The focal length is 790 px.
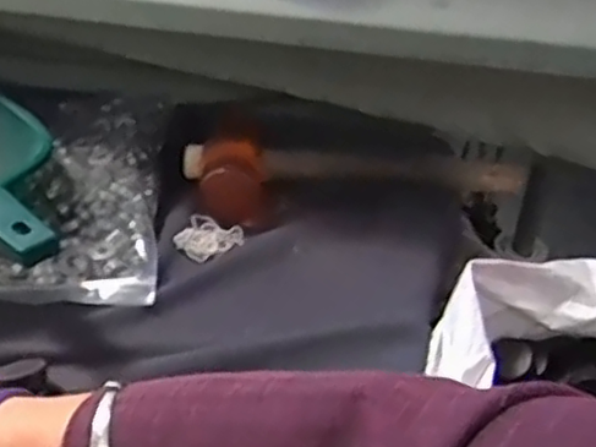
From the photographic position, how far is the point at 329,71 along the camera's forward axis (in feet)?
2.19

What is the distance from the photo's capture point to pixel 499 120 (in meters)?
0.71

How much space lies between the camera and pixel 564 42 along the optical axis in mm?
547

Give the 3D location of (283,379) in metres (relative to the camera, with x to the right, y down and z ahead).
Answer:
(-0.007, 0.075, 0.381)

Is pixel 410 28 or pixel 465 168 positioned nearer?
pixel 410 28

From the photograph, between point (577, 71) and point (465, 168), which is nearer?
point (577, 71)

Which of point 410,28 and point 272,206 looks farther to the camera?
point 272,206

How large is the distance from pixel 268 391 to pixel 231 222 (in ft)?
1.06

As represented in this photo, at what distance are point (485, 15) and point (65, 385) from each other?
1.310 ft

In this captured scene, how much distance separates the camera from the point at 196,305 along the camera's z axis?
0.60m

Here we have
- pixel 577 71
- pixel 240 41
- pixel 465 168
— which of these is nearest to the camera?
pixel 577 71

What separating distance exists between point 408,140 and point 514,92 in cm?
20.1

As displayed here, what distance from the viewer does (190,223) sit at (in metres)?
0.67

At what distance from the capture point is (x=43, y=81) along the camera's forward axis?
0.91 metres

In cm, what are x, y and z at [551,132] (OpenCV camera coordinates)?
(23.2, -8.3, 71.2)

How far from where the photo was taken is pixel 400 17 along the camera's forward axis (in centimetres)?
57.7

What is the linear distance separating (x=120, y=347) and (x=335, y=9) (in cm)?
29.7

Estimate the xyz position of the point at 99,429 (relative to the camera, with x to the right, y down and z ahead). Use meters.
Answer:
(-0.101, 0.106, 0.408)

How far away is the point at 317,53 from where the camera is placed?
24.32 inches

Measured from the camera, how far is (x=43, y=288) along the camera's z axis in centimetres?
61.7

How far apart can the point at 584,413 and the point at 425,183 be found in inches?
16.73

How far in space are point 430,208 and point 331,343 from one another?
0.20 m

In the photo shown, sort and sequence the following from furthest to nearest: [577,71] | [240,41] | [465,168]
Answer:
[465,168] → [240,41] → [577,71]
